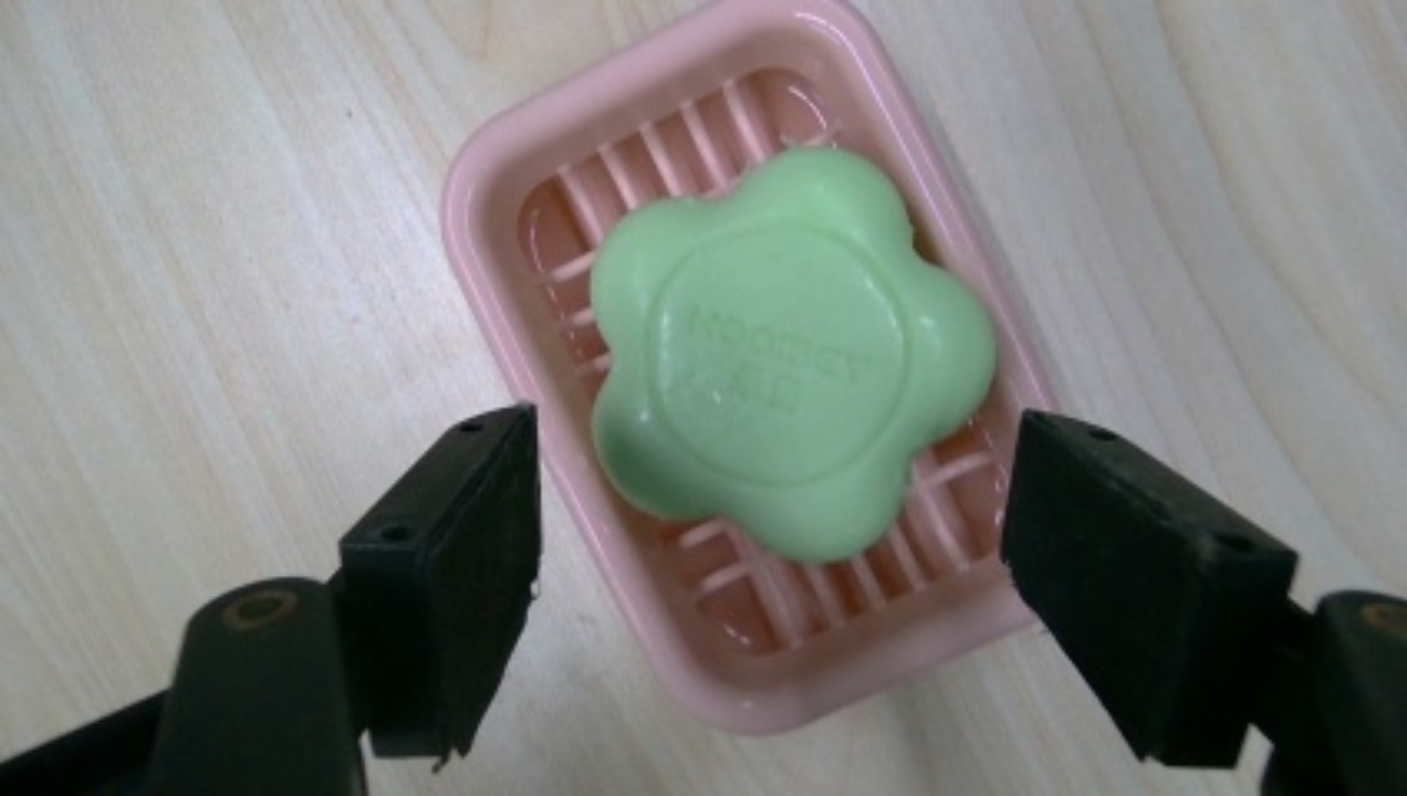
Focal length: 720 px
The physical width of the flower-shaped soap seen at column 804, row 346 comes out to 5.7 cm.
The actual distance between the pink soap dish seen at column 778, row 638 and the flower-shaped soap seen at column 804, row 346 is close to 6.4 cm.
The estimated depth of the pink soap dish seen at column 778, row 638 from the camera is 13.9 cm.
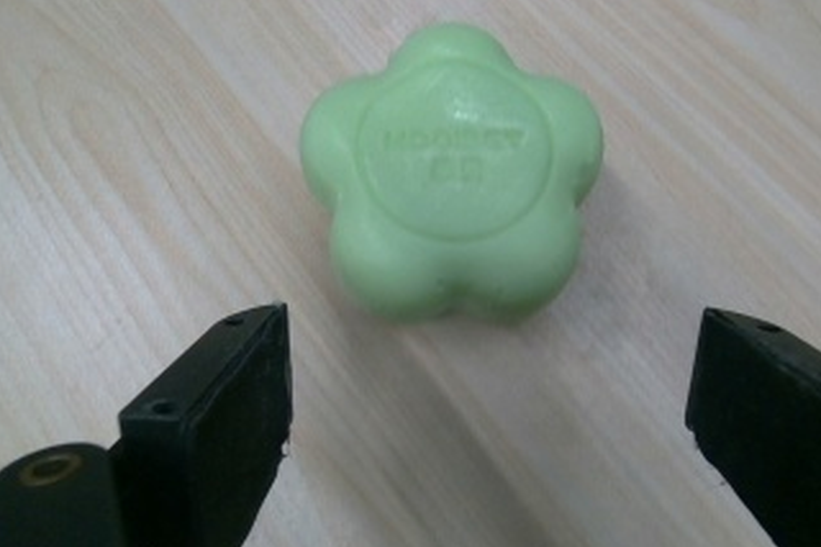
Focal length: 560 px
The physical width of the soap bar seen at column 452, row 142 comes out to 6.0 cm.
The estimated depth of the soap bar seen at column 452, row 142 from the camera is 11.0 cm.
